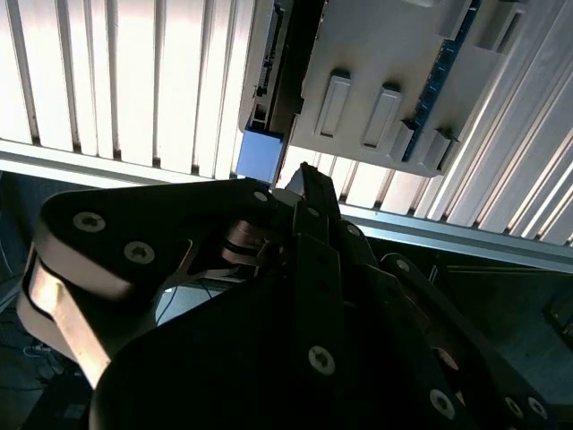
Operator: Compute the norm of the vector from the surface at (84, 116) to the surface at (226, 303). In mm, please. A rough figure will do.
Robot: 336 mm
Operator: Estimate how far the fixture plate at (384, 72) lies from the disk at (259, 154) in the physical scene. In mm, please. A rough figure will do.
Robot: 180 mm
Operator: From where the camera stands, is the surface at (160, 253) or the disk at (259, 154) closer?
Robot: the surface at (160, 253)
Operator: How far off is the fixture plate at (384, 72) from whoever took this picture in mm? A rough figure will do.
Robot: 305 mm
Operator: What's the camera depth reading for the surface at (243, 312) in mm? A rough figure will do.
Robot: 76 mm
